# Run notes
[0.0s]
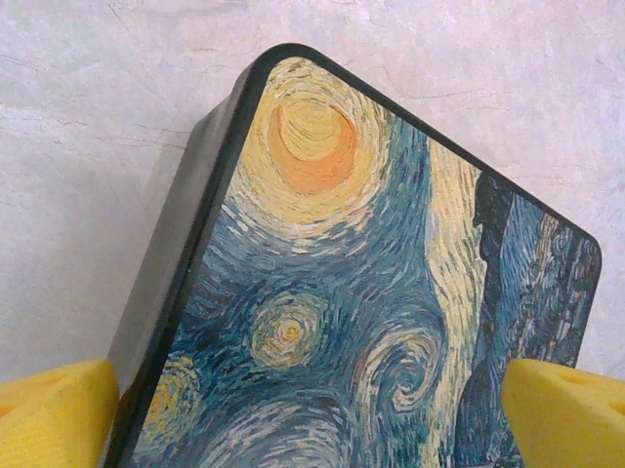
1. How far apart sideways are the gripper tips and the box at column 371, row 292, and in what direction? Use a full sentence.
Centering the tool tip on the box at column 371, row 292 calls for a sideways translation of 0.018 m right.
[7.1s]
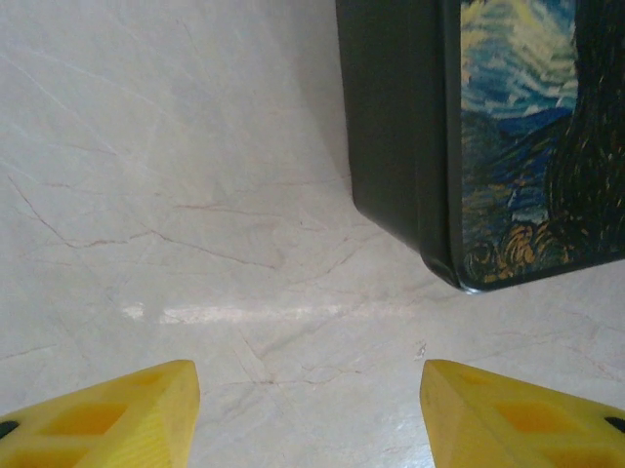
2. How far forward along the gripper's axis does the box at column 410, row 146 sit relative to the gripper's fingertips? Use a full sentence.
The forward distance from the fingertips along the gripper's pointing direction to the box at column 410, row 146 is 0.049 m.
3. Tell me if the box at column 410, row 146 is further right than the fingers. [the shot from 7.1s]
yep
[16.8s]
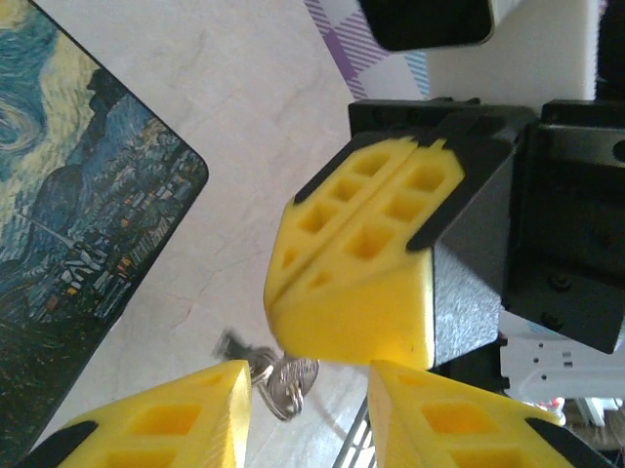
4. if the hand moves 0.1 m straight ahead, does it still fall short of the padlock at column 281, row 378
yep
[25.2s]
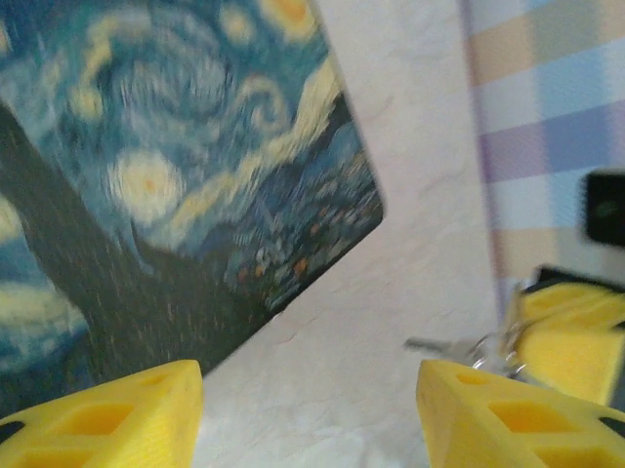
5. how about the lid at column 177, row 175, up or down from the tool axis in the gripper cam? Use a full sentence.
Seen from the hand camera, aiming at the lid at column 177, row 175 calls for a shift up.
